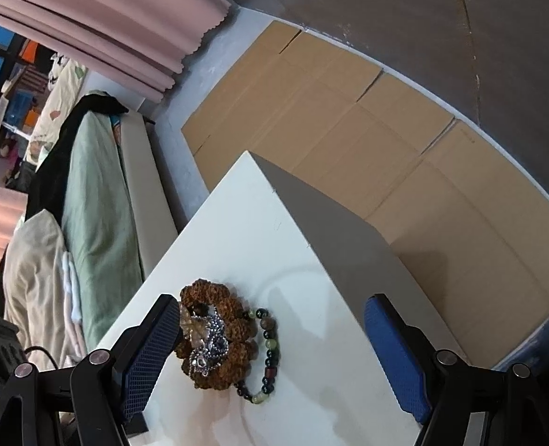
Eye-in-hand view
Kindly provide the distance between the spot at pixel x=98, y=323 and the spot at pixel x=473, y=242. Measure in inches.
roughly 30in
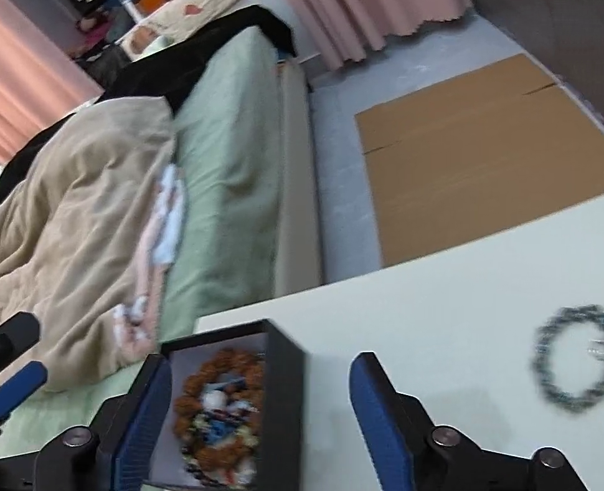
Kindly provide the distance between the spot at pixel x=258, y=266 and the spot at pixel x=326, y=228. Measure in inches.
roughly 19in
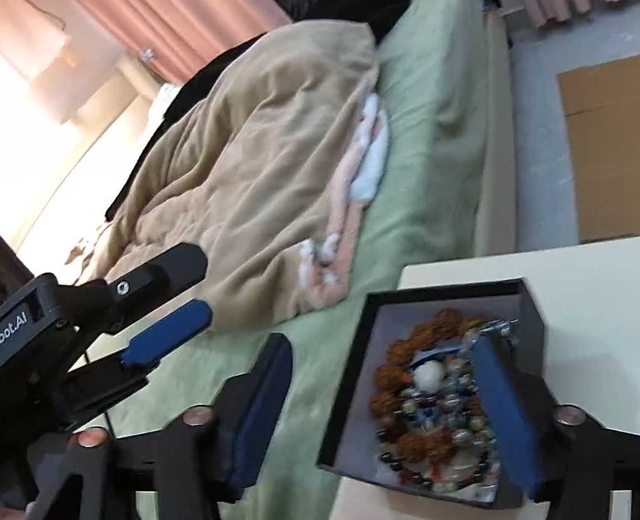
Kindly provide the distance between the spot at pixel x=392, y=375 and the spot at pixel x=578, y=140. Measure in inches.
roughly 36in
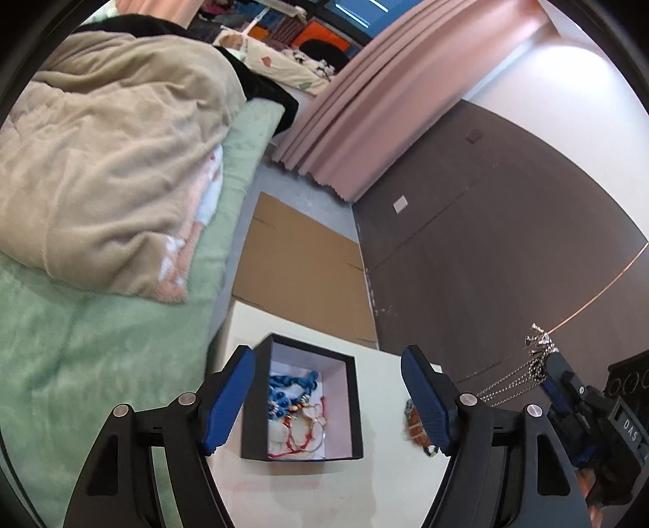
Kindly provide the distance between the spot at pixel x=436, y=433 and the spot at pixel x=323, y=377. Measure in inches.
roughly 9in
